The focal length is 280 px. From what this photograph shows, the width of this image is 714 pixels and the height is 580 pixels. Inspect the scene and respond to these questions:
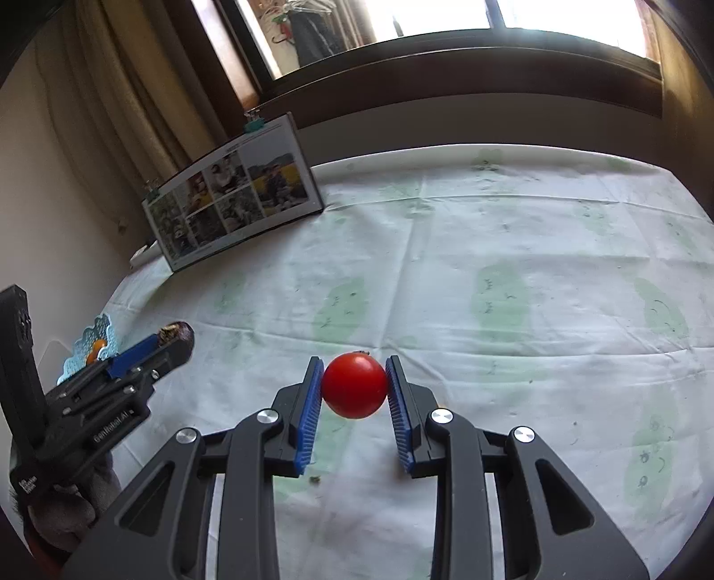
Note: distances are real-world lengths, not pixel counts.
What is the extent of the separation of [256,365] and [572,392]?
0.227 metres

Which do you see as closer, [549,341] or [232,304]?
[549,341]

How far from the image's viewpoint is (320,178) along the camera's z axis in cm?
40.1

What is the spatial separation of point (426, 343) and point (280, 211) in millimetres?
272

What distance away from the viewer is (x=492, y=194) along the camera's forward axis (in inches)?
10.15

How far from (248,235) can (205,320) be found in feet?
0.486

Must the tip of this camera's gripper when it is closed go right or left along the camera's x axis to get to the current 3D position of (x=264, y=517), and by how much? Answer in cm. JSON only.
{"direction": "left", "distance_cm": 2.0}

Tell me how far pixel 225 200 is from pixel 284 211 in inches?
3.60

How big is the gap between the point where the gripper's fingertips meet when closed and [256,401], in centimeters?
10.2

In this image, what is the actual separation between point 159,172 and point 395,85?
2.483 feet

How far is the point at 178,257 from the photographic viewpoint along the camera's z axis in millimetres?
389

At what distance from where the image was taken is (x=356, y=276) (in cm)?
24.0

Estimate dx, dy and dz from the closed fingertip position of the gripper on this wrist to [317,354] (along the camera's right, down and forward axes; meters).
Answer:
(-0.029, 0.009, 0.069)

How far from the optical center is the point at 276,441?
6.7cm

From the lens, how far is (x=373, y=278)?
232mm

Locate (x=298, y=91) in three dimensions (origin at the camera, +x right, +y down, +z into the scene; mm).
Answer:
(-150, -531, 565)

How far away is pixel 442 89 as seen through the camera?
1.538 feet

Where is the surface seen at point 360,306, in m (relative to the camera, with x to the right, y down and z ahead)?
(0.004, 0.010, 0.216)

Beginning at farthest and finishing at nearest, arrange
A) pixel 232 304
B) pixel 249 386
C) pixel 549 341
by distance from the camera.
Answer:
pixel 232 304 → pixel 249 386 → pixel 549 341

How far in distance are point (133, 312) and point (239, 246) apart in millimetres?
258

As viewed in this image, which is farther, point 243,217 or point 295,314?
point 243,217

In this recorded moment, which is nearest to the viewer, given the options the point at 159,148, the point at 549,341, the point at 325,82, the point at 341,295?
the point at 549,341

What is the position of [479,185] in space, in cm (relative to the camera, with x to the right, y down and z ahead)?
(14.3, -12.5, 27.6)

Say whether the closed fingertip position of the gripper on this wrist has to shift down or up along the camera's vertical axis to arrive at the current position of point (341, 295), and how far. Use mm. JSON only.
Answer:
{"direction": "up", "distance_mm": 35}

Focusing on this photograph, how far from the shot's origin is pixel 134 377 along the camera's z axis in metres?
0.118

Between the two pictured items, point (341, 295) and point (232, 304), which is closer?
point (341, 295)

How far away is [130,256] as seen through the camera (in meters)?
0.747
